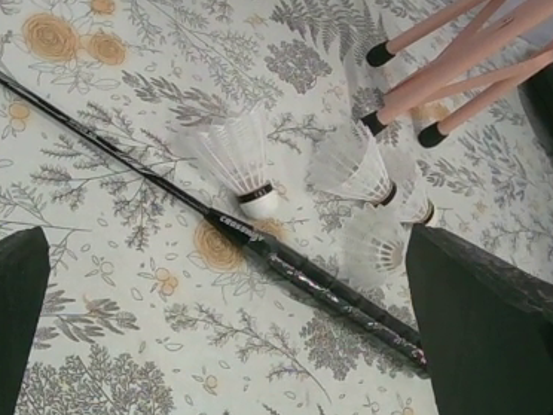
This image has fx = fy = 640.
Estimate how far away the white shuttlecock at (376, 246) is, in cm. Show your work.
Actual span: about 6.6 cm
Endpoints: (376, 208), (376, 286)
Span in pixels = 286 - 208 = 78 px
Depth = focal length * actual span / span in pixels = 640 * 6.6 / 78 = 54.2 cm
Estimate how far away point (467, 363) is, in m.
0.112
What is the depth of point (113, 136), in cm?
43.3
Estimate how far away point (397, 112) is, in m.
0.541
